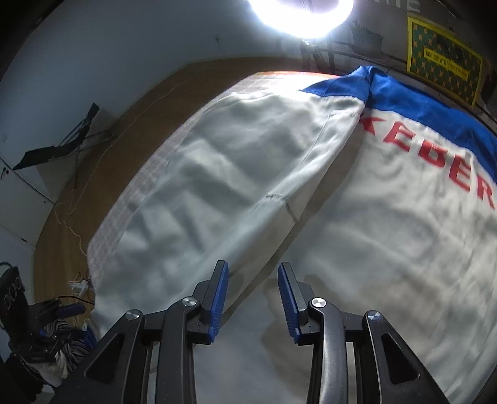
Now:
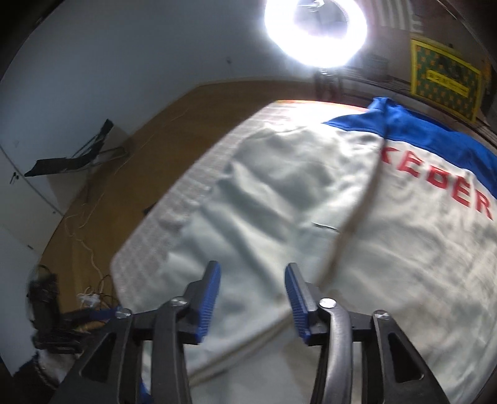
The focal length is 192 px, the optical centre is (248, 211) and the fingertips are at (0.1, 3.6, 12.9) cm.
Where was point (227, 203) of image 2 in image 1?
[179, 177]
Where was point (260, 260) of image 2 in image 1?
[207, 239]
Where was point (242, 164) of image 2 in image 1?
[201, 135]
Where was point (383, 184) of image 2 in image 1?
[365, 156]
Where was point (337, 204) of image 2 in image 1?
[297, 174]
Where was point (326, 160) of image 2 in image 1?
[294, 128]
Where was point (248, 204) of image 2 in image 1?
[199, 178]
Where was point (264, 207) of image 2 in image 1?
[216, 180]
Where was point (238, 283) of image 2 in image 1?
[183, 263]
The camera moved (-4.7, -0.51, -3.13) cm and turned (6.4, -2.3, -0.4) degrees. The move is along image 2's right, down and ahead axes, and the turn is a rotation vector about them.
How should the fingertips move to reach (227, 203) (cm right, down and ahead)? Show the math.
Match in image 1: (179, 177)
Lens distortion: too large to triangulate
Depth: about 26.9 cm
Right of the camera = (x - centre x) * depth / focal length = (227 - 248) * 26.9 / 192 = -2.9 cm
Down from the camera = (y - centre y) * depth / focal length = (203 - 211) * 26.9 / 192 = -1.1 cm
Offset = (right, down, depth) - fingertips = (-2.9, -1.1, 26.9) - (0.1, 3.6, 12.9) = (-3.0, -4.7, 14.0) cm
Is that point where the fingertips would close? no
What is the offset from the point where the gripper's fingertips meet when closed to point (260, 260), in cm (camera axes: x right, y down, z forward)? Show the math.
Match in image 1: (207, 239)
Lens distortion: small
Corrected for the turn = (207, 239) rotated by (-6.4, 2.3, 0.4) degrees = (214, 261)
Shift in x = 214 - 260 = -46 px
Pixels from centre = 214 - 248 = -34 px
Depth = (focal length * move right - pixels from centre * move ahead) / shift = (192 * (-4.7) - (-34) * (-3.13)) / (-46) = (-902.4 - 106.42) / (-46) = -1008.82 / (-46) = 21.9 cm
Right of the camera: about 1.5 cm
Down from the camera: about 5.8 cm
Offset = (right, down, depth) - fingertips = (1.5, 5.8, 21.9) - (0.1, 3.6, 12.9) = (1.4, 2.2, 9.0) cm
Is that point where the fingertips would close? no
